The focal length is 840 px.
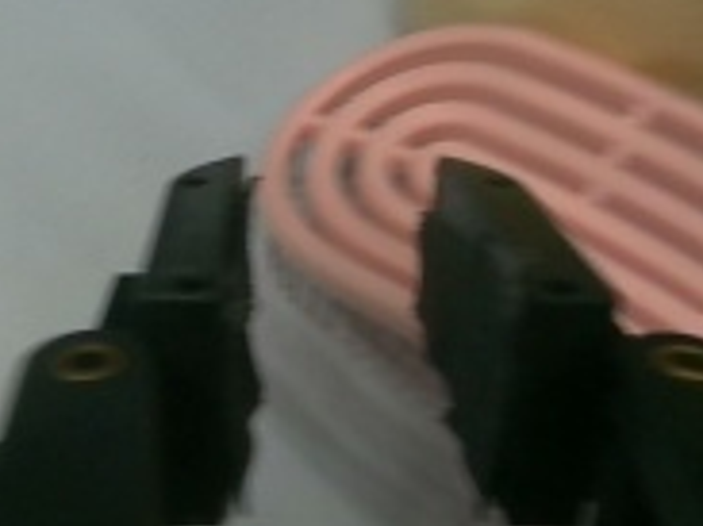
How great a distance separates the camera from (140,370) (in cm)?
7.0

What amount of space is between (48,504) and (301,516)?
100 mm

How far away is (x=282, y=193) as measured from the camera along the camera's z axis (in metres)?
0.149

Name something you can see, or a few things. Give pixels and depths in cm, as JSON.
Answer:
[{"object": "brush", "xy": [639, 190], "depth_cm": 15.5}]

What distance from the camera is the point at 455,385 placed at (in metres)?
0.093

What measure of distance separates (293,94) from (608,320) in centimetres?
13.7

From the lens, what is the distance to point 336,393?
16.4 cm

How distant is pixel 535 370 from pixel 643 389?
10mm

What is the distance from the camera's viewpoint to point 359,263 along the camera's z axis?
13.4 centimetres

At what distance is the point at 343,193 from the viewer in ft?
0.491

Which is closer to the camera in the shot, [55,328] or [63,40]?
[55,328]

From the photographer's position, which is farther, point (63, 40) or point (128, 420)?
point (63, 40)

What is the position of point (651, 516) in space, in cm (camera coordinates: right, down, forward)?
(2.2, 1.9, 6.7)

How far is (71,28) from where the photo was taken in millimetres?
204

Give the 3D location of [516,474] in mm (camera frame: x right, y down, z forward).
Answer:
(15, 19, 82)

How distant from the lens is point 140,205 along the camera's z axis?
0.180 m

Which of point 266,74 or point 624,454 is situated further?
point 266,74

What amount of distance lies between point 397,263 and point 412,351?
0.93 inches
